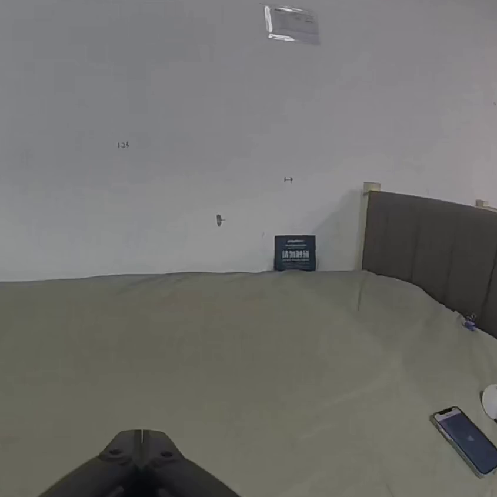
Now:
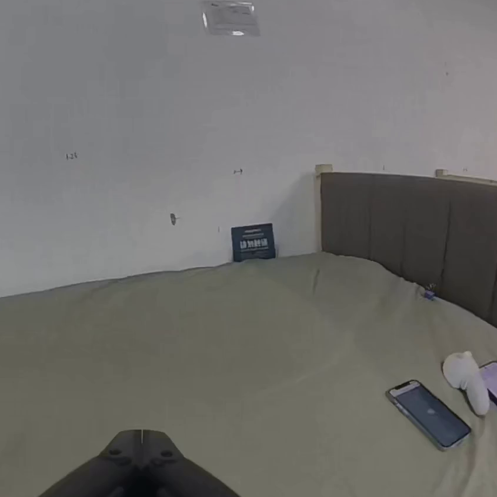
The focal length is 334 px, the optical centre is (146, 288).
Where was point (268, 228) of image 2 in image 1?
[311, 240]
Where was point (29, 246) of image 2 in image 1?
[69, 232]
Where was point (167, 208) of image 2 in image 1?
[212, 209]
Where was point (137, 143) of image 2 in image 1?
[190, 139]
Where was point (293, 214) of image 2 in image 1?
[337, 229]
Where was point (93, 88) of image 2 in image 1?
[150, 79]
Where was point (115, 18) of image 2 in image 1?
[178, 12]
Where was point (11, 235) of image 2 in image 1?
[51, 219]
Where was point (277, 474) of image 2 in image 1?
[330, 490]
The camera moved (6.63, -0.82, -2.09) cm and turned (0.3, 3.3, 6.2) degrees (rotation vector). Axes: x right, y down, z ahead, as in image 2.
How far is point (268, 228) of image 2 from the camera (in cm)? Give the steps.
Match in image 1: (311, 240)
Lens distortion: too large to triangulate
Depth: about 126.1 cm
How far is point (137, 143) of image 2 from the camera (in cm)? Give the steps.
Match in image 1: (190, 139)
Lens distortion: too large to triangulate
Depth: about 113.3 cm
